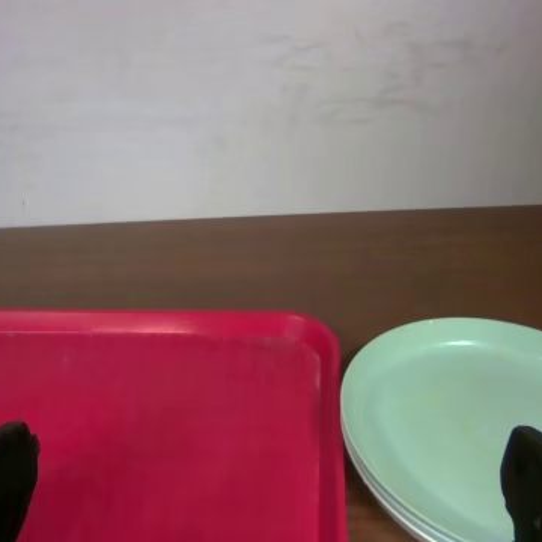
Input: The red tray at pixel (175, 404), left or right of the fingertips, and how much? (Unit: centimeters) Number only. Count left as positive.
Output: 6.5
Input: i need the depth for the red tray
(Unit: centimeters) Number only.
Output: 34.1
Input: what depth is the pale green plate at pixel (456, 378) at
(Unit: centimeters) Number only.
Output: 34.1
Input: Would lining up on the pale green plate mean heading right?
Output: yes
